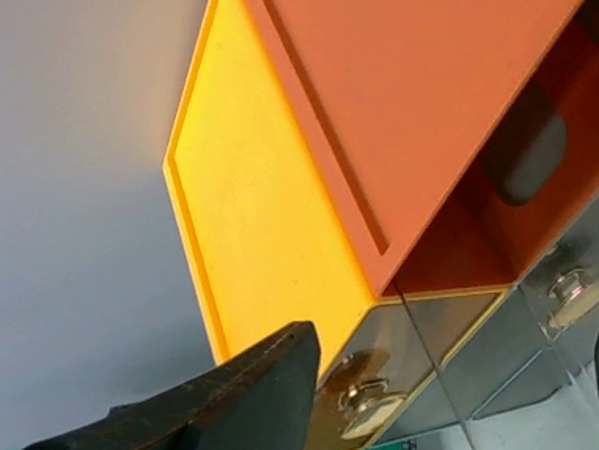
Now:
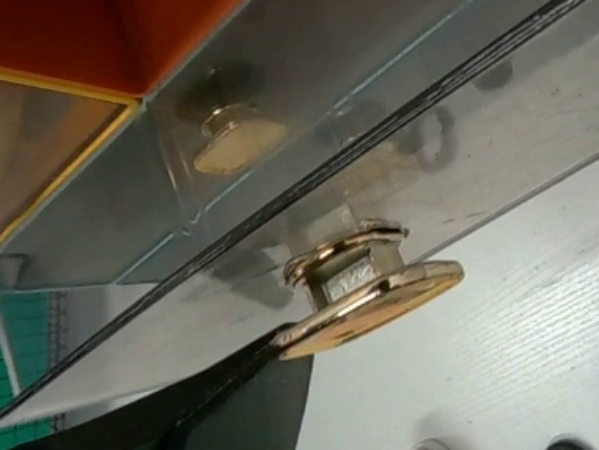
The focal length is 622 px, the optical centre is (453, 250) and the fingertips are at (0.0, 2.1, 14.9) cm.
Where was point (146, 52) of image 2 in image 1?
[511, 249]
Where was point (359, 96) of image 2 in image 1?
out of view
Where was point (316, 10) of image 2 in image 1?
out of view
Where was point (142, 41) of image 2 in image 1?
[506, 242]
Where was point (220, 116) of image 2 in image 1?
[564, 282]
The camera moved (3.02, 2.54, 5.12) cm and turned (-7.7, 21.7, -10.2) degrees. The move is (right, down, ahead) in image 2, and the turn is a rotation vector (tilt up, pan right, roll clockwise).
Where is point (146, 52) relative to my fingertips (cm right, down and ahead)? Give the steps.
In image 1: (511, 249)
Lens distortion: small
Without the rotation = (511, 249) rotated by (7.7, -21.7, 10.2) degrees = (278, 152)
Disparity in x = 278 - 146 = 132 px
Pixels from centre = 278 - 453 = -175 px
Depth = (focal length * move right - pixels from centre * move ahead) / disparity = (622 * 3.02 - (-175) * 5.12) / 132 = (1878.44 - (-896)) / 132 = 2774.44 / 132 = 21.0 cm
Right of the camera = (x - centre x) * depth / focal length = (146 - 453) * 21.0 / 622 = -10.4 cm
Down from the camera = (y - centre y) * depth / focal length = (52 - 250) * 21.0 / 622 = -6.7 cm
From the fingertips = (right, down, depth) - fingertips = (-10.4, -6.7, 21.0) - (0.0, 2.1, 14.9) = (-10.4, -8.8, 6.1) cm
If I closed now, would that point be between the fingertips? no
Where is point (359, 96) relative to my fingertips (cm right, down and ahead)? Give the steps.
In image 1: out of view, so can't triangulate
Estimated depth: about 27.2 cm
Right of the camera = (x - centre x) * depth / focal length = (359 - 453) * 27.2 / 622 = -4.1 cm
Down from the camera = (y - centre y) * depth / focal length = (96 - 250) * 27.2 / 622 = -6.7 cm
From the fingertips = (right, down, depth) - fingertips = (-4.1, -6.7, 27.2) - (0.0, 2.1, 14.9) = (-4.1, -8.8, 12.3) cm
If I closed now, would that point be between the fingertips? no
